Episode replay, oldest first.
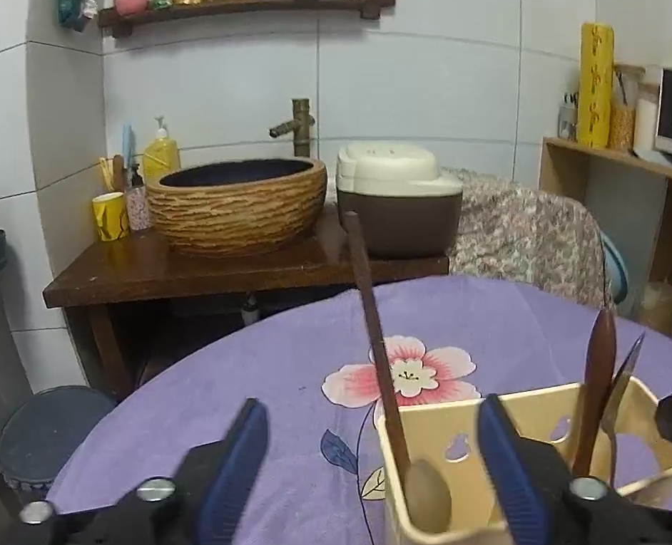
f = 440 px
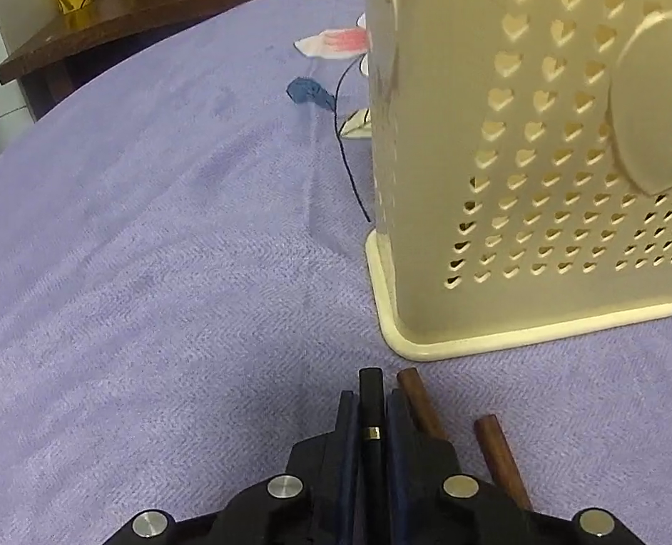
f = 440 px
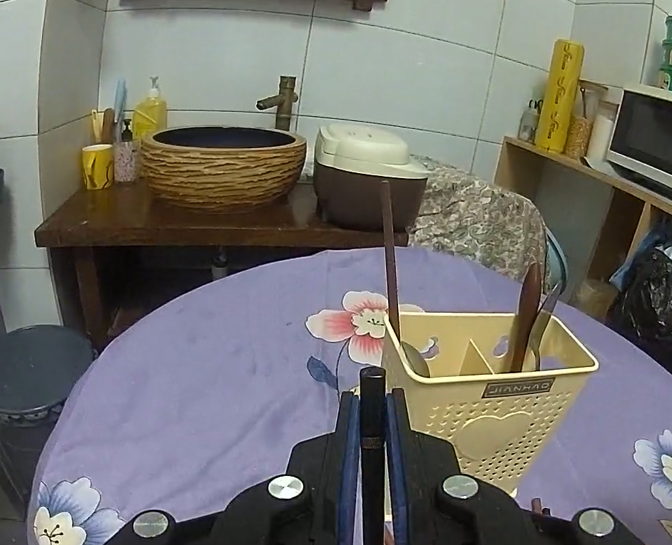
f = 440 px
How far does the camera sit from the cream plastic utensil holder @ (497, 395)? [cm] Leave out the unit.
24.5

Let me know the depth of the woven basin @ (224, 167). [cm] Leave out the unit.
80.9

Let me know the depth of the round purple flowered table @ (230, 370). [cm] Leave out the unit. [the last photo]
44.3

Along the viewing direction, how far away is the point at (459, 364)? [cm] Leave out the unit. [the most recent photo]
31.4

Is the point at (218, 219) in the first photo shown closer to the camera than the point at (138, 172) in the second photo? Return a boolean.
false

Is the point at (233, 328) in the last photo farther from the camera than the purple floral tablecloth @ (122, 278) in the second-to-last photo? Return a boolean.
true

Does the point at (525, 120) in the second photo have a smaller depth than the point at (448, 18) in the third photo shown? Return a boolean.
true

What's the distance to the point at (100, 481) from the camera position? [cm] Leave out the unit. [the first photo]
30.9

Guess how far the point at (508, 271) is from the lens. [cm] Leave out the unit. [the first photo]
79.2

